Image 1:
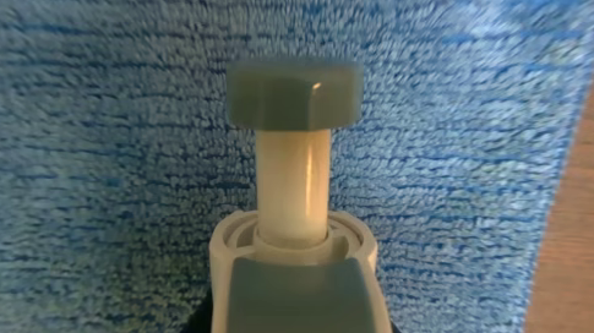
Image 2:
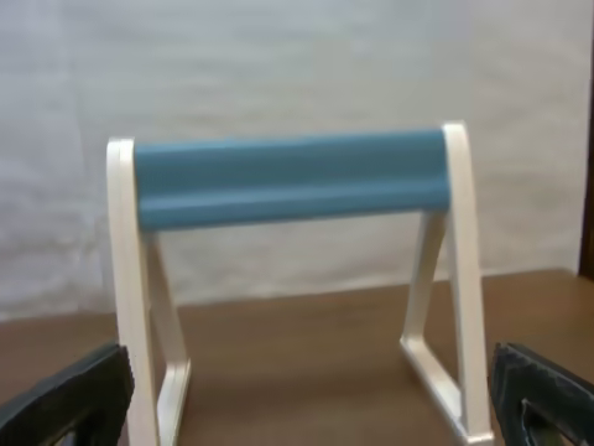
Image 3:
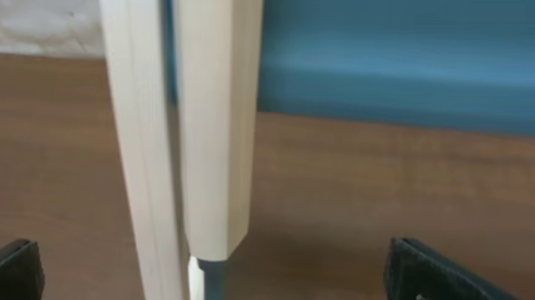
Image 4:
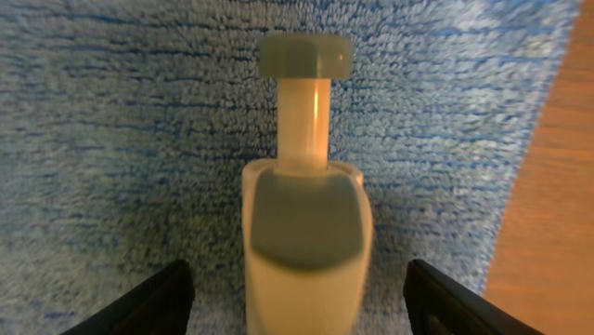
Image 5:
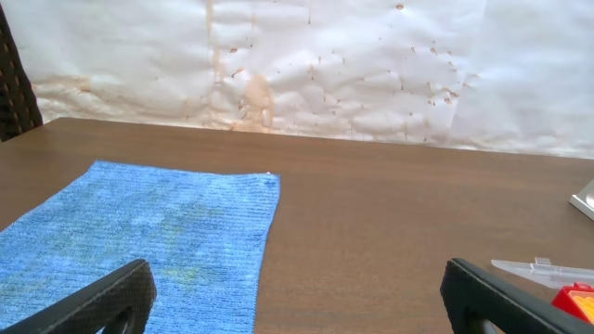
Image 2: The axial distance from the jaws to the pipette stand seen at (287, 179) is 24cm.
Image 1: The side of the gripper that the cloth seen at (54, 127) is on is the left.
